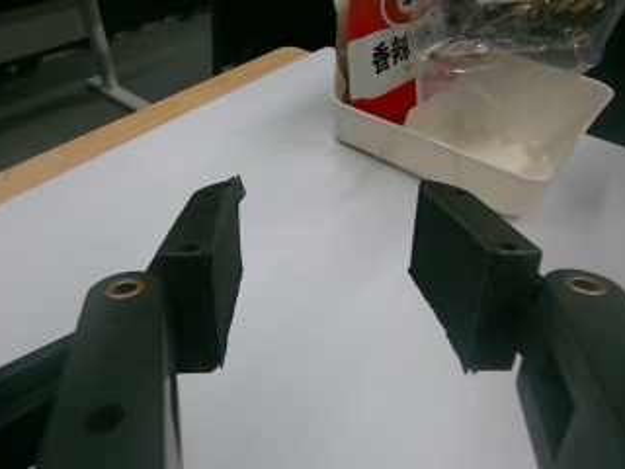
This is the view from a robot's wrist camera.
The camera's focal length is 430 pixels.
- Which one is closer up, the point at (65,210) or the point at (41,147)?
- The point at (65,210)
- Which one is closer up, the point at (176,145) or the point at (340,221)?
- The point at (340,221)
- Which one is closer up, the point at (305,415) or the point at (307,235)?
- The point at (305,415)
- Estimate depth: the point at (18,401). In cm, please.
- 6.4 cm
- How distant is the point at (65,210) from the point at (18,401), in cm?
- 34.5 cm
